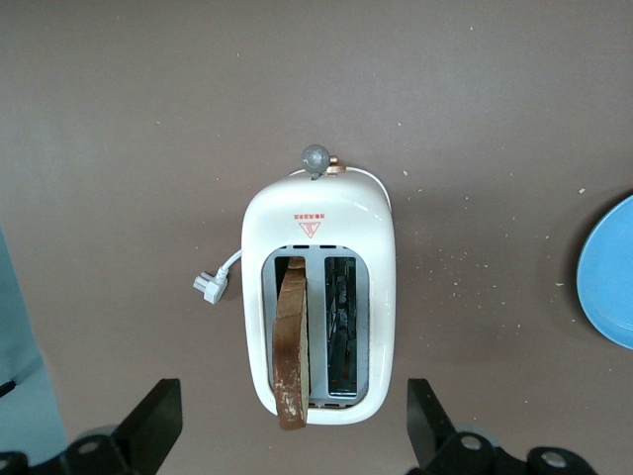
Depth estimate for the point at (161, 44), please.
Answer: About 0.437 meters
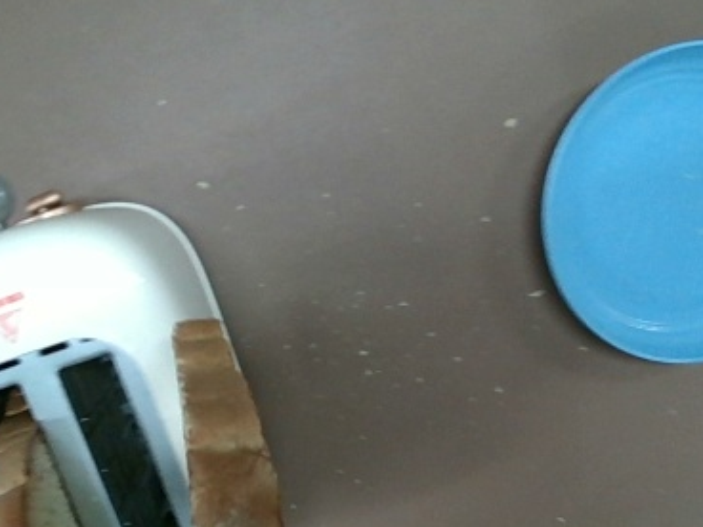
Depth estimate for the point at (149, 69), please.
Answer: About 0.444 meters
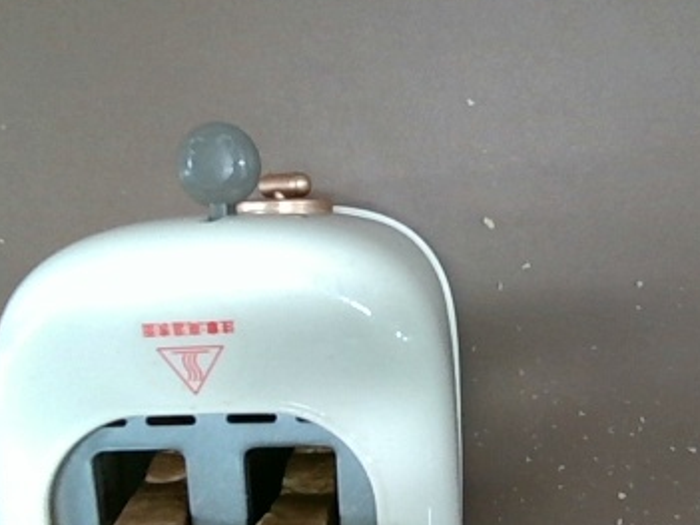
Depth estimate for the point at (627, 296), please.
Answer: About 0.350 meters
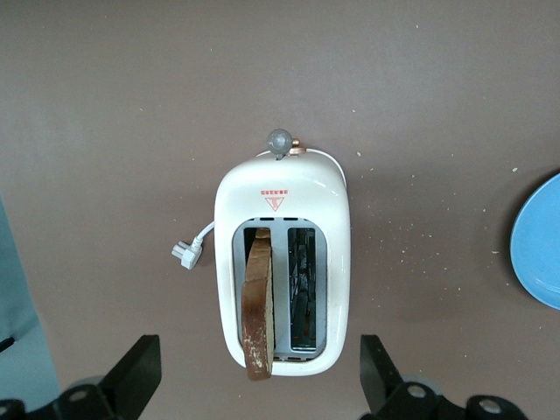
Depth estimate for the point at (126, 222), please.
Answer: About 0.503 meters
